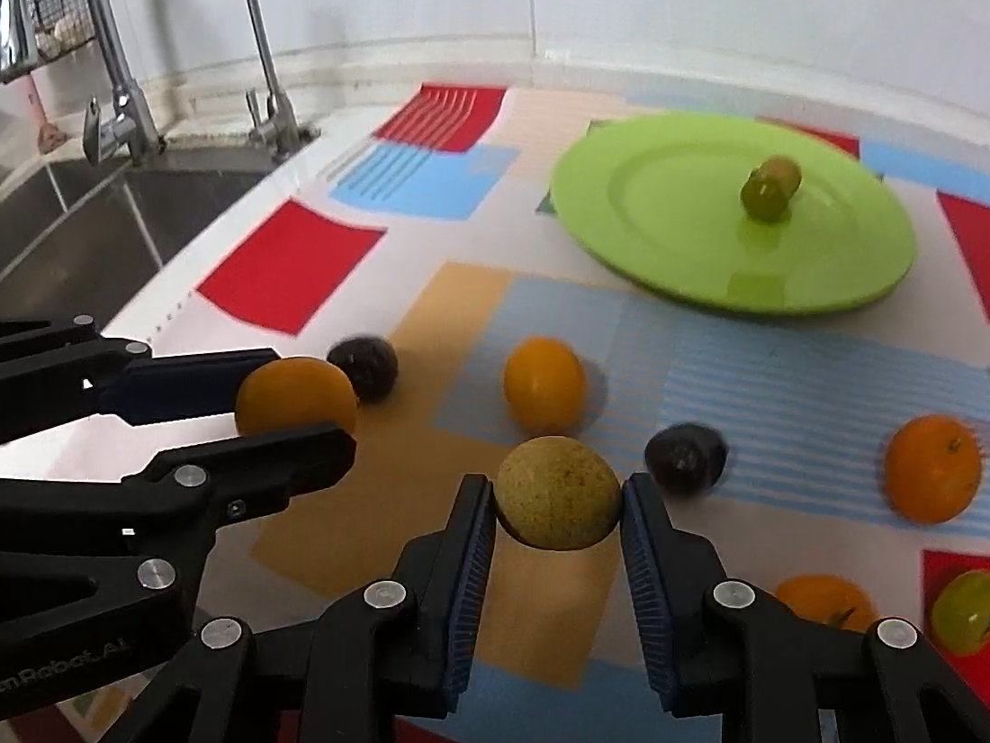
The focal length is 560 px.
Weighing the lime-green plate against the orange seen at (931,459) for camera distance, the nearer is the orange.
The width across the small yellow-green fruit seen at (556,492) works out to 1 inch.
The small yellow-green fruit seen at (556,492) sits 4 inches from the camera.
